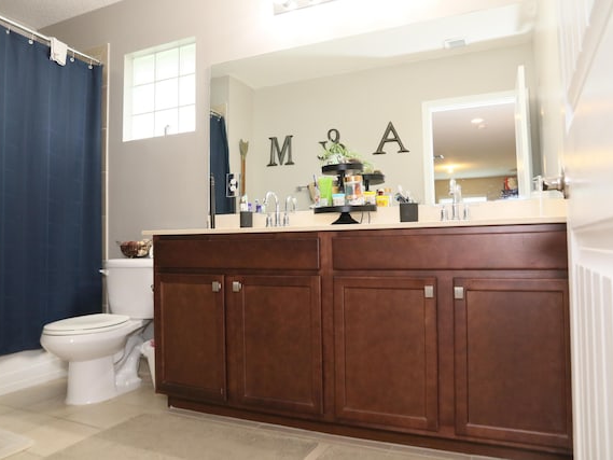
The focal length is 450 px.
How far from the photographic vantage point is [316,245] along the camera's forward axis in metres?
1.89

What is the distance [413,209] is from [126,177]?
6.52ft

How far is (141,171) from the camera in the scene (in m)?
3.03

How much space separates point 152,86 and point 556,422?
10.0 feet

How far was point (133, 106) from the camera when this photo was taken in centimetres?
322

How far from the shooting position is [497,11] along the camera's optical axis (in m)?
2.11

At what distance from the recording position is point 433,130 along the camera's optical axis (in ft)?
7.32

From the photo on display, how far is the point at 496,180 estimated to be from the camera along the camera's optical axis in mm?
2106

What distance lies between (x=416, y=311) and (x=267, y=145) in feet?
4.40

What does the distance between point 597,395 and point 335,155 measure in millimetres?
1958

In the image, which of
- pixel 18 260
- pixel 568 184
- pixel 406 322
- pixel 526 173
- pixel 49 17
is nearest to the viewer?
pixel 568 184

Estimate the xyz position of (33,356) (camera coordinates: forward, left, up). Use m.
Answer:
(2.75, 1.68, -0.77)

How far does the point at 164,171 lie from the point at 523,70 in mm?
2139

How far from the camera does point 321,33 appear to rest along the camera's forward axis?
2471mm

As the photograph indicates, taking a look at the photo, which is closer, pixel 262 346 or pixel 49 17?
pixel 262 346

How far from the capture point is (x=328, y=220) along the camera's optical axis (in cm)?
242

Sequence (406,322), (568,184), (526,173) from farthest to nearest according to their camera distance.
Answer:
(526,173), (406,322), (568,184)

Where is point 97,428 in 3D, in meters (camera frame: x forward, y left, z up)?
(2.06, 0.96, -0.91)

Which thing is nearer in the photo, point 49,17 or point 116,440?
point 116,440

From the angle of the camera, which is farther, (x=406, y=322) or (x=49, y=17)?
(x=49, y=17)

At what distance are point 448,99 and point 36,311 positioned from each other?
2585 millimetres

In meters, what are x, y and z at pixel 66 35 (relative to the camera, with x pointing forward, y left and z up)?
(3.38, 1.81, 1.47)

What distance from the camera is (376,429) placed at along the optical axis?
1792 mm
